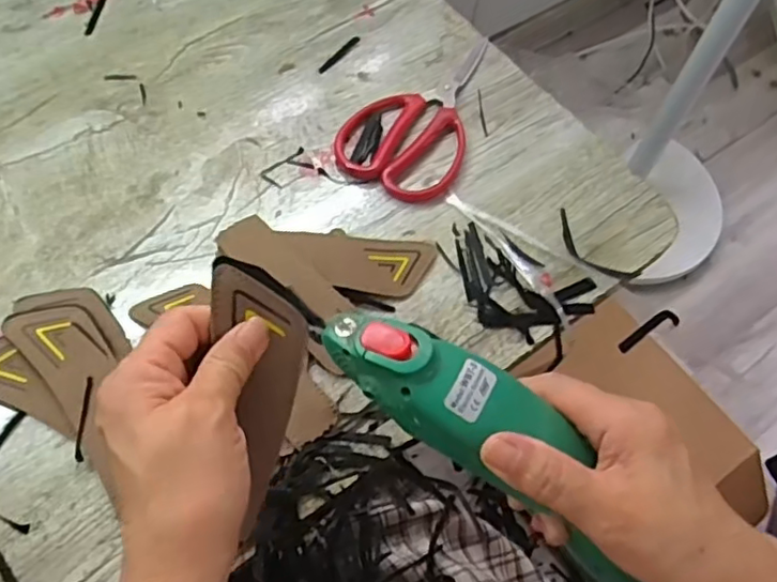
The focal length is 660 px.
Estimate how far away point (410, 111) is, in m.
0.545
